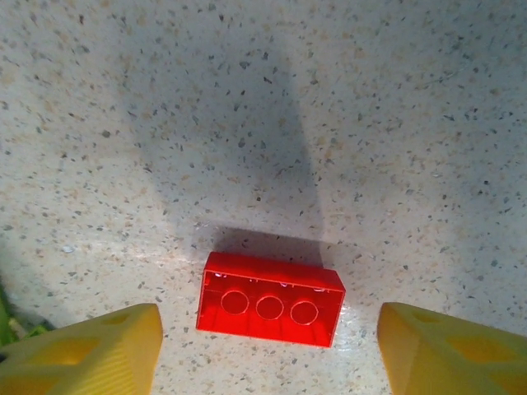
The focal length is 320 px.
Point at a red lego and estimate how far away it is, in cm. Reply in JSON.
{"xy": [269, 299], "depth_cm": 14.8}
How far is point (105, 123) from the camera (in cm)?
14.7
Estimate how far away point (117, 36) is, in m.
0.138
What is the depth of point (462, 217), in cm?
16.0
